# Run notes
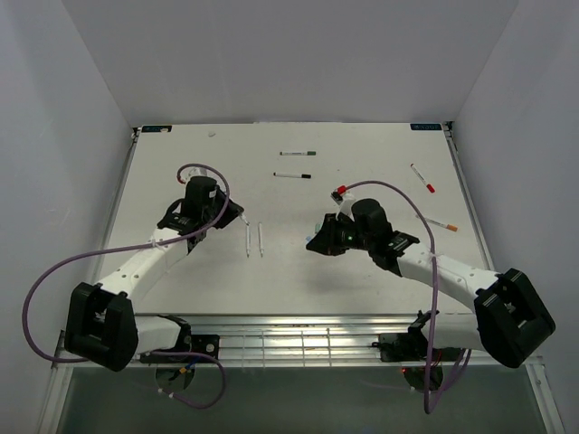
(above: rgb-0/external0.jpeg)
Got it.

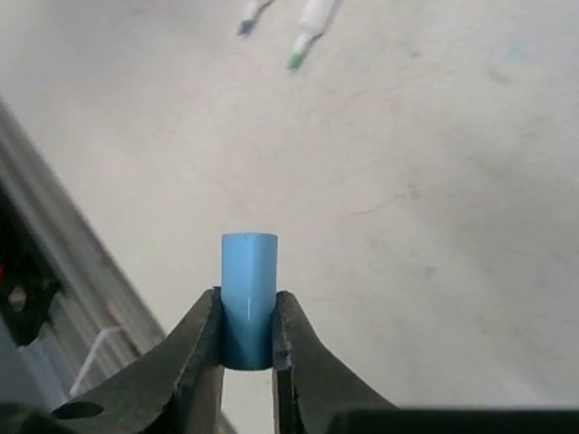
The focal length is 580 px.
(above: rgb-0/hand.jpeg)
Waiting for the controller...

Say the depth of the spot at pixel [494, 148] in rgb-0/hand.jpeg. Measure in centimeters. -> About 22.0 centimetres.
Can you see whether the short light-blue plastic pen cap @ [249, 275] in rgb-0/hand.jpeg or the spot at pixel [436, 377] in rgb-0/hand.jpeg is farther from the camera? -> The spot at pixel [436, 377] in rgb-0/hand.jpeg.
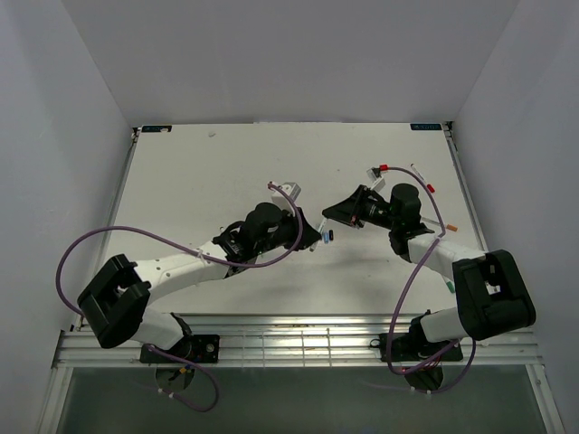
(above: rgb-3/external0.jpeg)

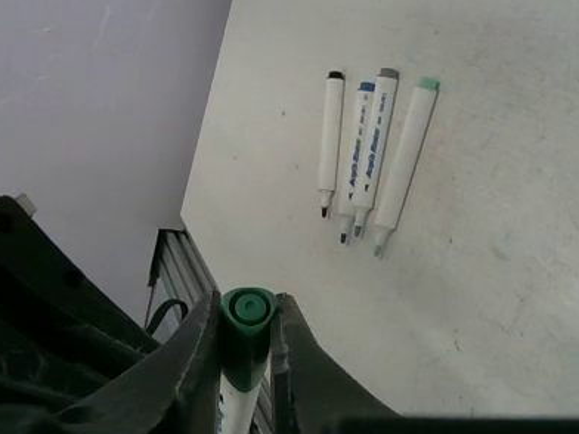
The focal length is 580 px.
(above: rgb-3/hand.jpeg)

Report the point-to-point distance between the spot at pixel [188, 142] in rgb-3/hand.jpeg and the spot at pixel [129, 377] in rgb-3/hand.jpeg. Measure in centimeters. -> About 76.5 centimetres.
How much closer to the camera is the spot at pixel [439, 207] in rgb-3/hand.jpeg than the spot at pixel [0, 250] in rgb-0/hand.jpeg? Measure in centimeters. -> 11.6 centimetres.
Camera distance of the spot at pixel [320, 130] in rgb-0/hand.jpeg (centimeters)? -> About 27.1 centimetres.
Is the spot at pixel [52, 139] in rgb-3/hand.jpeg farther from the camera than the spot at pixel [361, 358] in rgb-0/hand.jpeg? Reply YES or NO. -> YES.
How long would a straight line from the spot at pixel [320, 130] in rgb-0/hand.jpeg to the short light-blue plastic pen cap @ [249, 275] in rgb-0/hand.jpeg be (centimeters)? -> About 15.0 centimetres.
